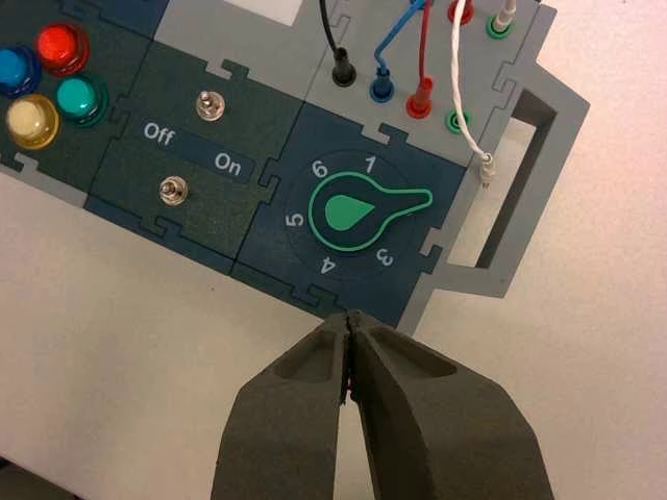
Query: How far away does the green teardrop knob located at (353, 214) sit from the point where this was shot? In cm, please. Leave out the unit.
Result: 23
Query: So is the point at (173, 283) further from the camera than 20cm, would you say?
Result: yes
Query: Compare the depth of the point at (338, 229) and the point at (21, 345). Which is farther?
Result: point at (21, 345)
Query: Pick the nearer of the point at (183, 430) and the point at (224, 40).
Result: point at (224, 40)
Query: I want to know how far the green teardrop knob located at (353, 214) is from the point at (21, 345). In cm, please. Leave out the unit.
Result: 31
